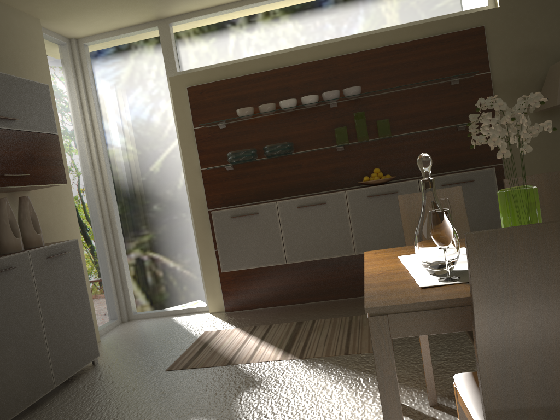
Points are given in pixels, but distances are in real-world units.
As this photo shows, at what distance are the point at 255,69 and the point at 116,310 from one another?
2849mm

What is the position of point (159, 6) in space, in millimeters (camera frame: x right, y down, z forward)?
(-1123, -1898, 4518)

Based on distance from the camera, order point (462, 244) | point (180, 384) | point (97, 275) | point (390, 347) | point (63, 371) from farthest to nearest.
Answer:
point (97, 275) > point (63, 371) > point (180, 384) > point (462, 244) > point (390, 347)

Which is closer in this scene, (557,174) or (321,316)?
(557,174)

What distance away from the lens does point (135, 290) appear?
5.17m

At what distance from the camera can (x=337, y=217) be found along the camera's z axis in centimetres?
423

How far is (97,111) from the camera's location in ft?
16.6

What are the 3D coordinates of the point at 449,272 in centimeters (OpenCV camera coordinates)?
(56, 21, 160)

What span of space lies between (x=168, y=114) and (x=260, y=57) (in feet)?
3.60

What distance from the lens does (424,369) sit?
236 centimetres

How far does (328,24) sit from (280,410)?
11.5 feet

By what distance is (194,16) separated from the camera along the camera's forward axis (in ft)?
15.7

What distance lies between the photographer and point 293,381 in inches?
116

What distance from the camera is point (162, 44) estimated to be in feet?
16.0

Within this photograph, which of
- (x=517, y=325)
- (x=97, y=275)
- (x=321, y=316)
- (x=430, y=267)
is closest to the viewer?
(x=517, y=325)

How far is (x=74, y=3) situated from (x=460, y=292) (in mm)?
4090

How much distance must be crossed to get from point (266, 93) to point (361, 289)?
206 centimetres

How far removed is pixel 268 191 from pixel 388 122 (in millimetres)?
1276

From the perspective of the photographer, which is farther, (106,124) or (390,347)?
(106,124)

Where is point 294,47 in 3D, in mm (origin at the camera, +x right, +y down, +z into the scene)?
(139, -1554, 4647)

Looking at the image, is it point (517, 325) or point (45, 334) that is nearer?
point (517, 325)

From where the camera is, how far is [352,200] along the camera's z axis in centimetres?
420

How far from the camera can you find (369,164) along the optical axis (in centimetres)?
448
